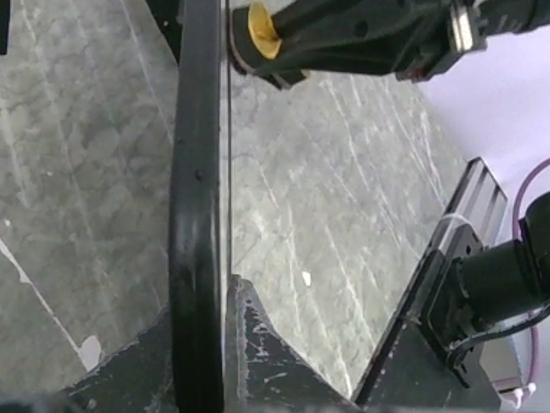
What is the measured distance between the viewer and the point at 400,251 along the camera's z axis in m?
0.528

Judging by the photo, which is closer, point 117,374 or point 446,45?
point 117,374

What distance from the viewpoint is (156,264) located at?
1.028ft

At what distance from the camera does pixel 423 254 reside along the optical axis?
22.16 inches

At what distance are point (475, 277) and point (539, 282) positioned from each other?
55mm

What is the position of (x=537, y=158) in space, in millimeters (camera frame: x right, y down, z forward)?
(327, -60, 790)

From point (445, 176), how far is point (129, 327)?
48.8 cm

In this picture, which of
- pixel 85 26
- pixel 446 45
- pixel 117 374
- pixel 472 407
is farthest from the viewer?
pixel 472 407

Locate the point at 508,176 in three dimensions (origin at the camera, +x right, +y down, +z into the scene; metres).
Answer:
(0.300, -0.038, 0.815)

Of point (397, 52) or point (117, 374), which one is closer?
point (117, 374)

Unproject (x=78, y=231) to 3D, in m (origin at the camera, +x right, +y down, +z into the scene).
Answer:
(-0.091, 0.012, 0.284)

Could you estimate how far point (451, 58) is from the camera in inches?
12.10

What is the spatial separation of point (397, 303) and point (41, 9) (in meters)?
0.324

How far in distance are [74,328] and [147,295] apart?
0.047 metres

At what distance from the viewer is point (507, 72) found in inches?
30.02

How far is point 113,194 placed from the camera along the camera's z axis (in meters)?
0.311

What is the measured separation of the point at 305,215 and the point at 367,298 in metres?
0.077

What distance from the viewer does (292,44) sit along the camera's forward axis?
0.327m

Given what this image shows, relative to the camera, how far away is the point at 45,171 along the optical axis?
0.285 m

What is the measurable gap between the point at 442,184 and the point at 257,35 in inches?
16.00

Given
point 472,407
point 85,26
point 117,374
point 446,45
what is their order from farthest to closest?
point 472,407 > point 85,26 > point 446,45 > point 117,374

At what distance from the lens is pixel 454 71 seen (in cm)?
78.4

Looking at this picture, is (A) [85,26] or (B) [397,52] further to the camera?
(A) [85,26]
